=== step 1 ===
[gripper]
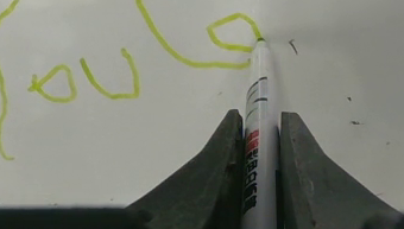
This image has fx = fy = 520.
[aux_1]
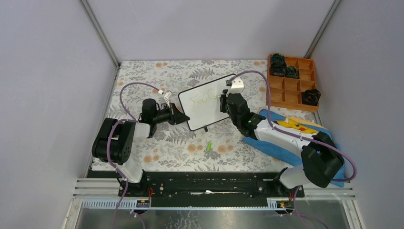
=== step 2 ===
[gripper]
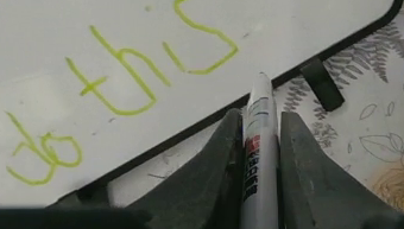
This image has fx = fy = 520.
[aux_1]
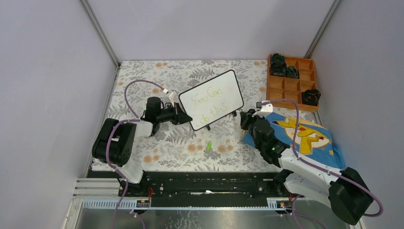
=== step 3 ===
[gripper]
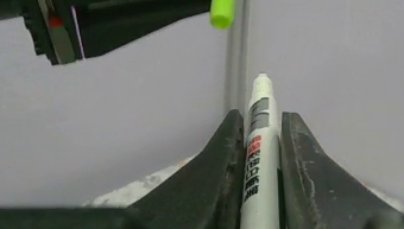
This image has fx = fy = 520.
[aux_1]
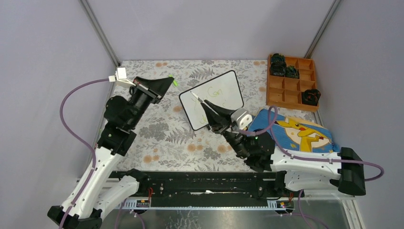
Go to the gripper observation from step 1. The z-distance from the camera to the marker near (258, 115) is 146 millimeters.
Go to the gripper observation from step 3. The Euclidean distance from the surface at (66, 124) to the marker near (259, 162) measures 713 millimeters.
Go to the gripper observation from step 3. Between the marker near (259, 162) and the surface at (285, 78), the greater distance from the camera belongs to the surface at (285, 78).
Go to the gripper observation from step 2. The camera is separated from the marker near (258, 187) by 110 millimeters.
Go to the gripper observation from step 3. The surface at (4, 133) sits 746 millimeters from the camera.
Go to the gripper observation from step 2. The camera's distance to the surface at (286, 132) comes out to 126 millimeters.
